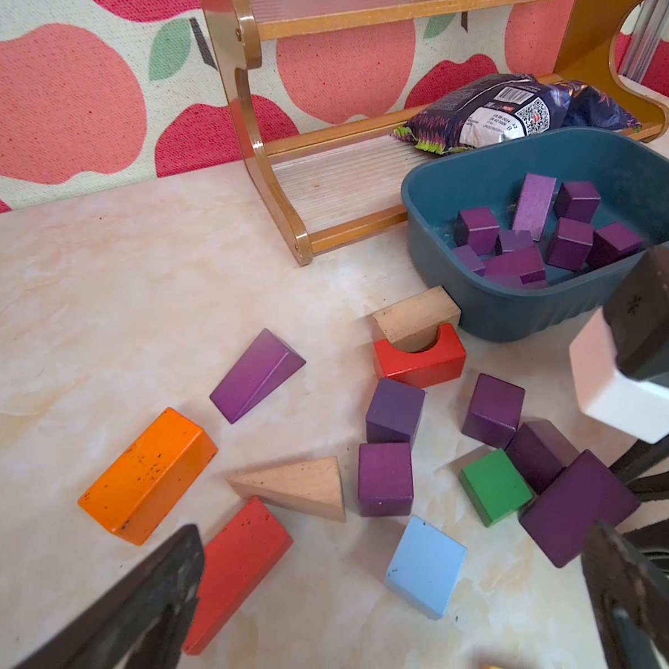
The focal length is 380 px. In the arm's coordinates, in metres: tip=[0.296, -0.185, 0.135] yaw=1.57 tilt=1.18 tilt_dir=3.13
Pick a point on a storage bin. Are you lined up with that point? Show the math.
Storage bin: at (508, 315)
Where the gripper would land, going straight down: (384, 604)
Offset right in the image ≈ 0.084 m
Offset up in the image ≈ 0.146 m
Image right, in the arm's axes = (cos(yaw), sin(yaw)) = (cos(1.57), sin(1.57)) = (0.001, 1.000)
Image up, in the arm's axes = (-sin(yaw), cos(yaw)) = (-1.000, 0.001)
Move = offset right * image right + offset up * image up = 0.084 * (0.001, 1.000) + 0.146 * (-1.000, 0.001) = (-0.146, 0.084) m
Goal = tip + move = (0.296, -0.185) + (-0.146, 0.084) = (0.150, -0.101) m
Length of the move = sqrt((-0.146)^2 + 0.084^2) = 0.168 m
Lined up (within 0.02 m)? 0.168 >= 0.02, so no
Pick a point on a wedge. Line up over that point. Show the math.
Wedge: at (256, 374)
Where the gripper would land, going straight down: (384, 604)
Offset right in the image ≈ -0.087 m
Offset up in the image ≈ 0.119 m
Image right, in the arm's axes = (cos(yaw), sin(yaw)) = (cos(1.57), sin(1.57)) = (0.001, 1.000)
Image up, in the arm's axes = (-sin(yaw), cos(yaw)) = (-1.000, 0.001)
Move = offset right * image right + offset up * image up = -0.087 * (0.001, 1.000) + 0.119 * (-1.000, 0.001) = (-0.119, -0.087) m
Goal = tip + move = (0.296, -0.185) + (-0.119, -0.087) = (0.177, -0.272) m
Length of the move = sqrt((-0.119)^2 + (-0.087)^2) = 0.147 m
Lined up before moving (within 0.02 m)? 0.147 >= 0.02, so no
